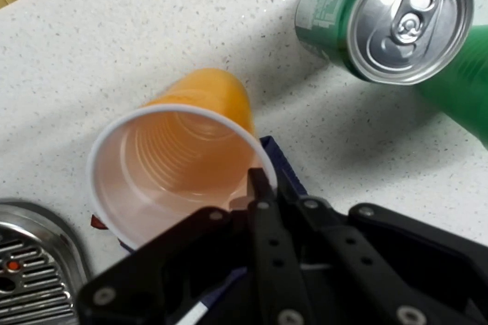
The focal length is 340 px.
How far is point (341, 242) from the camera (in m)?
0.098
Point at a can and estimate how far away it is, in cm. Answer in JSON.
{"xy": [389, 34], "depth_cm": 15.2}
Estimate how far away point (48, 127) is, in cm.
28.0
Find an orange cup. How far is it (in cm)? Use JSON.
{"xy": [175, 153], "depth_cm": 22.8}
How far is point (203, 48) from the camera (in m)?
0.251
